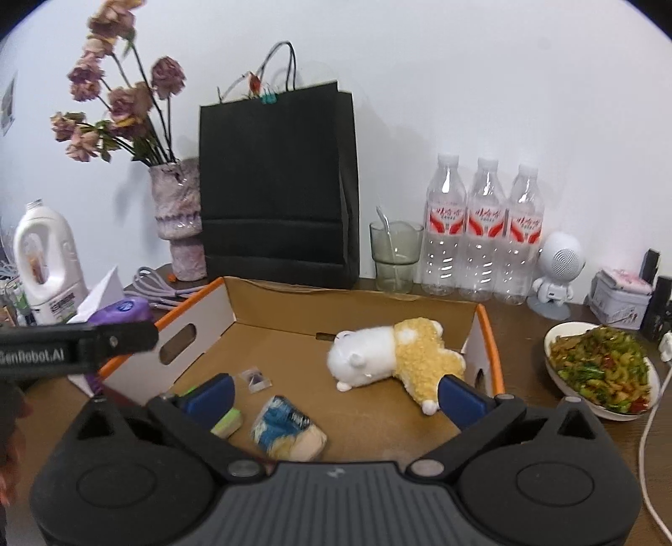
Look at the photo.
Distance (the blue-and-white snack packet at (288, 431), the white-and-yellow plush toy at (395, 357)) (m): 0.122
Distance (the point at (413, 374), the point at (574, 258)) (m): 0.335
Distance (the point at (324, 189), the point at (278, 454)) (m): 0.333
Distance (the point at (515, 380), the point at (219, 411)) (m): 0.319
